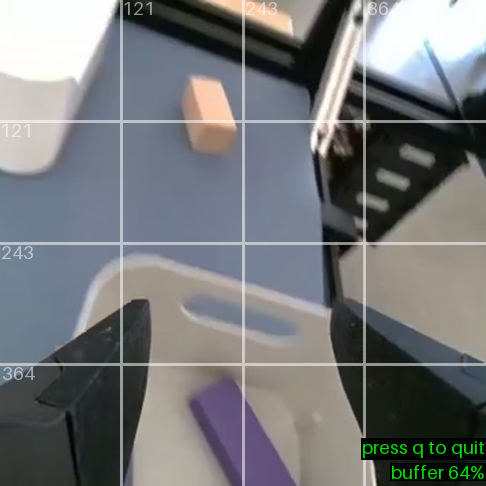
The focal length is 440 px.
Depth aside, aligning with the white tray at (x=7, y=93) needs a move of 111 millimeters left and 53 millimeters up.
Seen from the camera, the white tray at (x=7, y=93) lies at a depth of 227 millimeters.
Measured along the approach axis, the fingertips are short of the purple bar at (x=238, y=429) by 70 millimeters.
